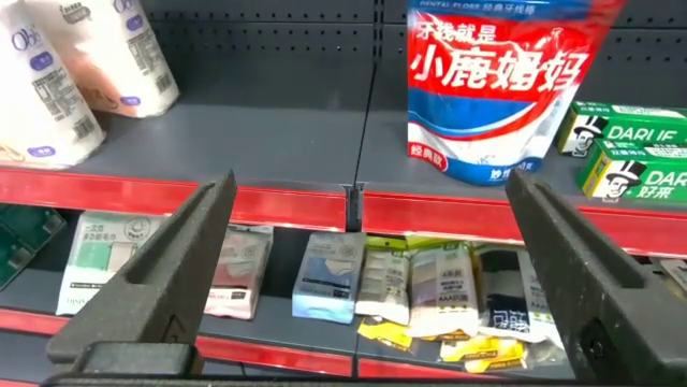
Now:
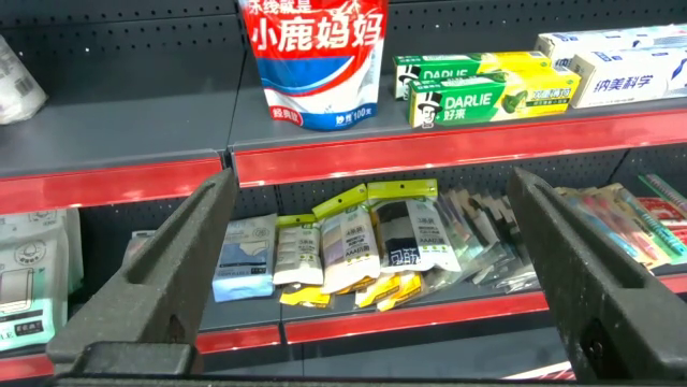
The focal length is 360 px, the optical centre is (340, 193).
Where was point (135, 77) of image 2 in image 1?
[262, 82]
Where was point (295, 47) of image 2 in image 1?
[464, 83]
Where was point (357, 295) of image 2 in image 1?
[444, 346]
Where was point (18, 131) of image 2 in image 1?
[150, 127]
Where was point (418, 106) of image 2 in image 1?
[606, 176]
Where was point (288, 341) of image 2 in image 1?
[359, 375]
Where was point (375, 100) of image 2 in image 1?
[541, 155]
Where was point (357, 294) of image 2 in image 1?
[444, 345]
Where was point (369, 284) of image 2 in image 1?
[461, 339]
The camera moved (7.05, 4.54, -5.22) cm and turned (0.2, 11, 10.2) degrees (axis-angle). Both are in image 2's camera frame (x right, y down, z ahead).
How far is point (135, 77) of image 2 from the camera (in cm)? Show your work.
Same point in image 1: (262, 82)
Lens distortion: small
Without the rotation = (262, 82) rotated by (-0.2, -11, -10.2) degrees = (166, 99)
Parallax in x = 166 - 135 = 31 px
Pixels from centre = 166 - 340 = -174 px
Depth = (focal length * move right - pixels from centre * move ahead) / parallax = (360 * 7.05 - (-174) * (-5.22)) / 31 = (2538 - 908.28) / 31 = 1629.72 / 31 = 52.6 cm
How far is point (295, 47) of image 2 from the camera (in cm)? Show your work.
Same point in image 1: (464, 83)
Lens distortion: small
Without the rotation = (464, 83) rotated by (-0.2, -11, -10.2) degrees = (371, 75)
Parallax in x = 371 - 295 = 76 px
Pixels from centre = 371 - 340 = 31 px
Depth = (focal length * move right - pixels from centre * move ahead) / parallax = (360 * 7.05 - 31 * (-5.22)) / 76 = (2538 - (-161.82)) / 76 = 2699.82 / 76 = 35.5 cm
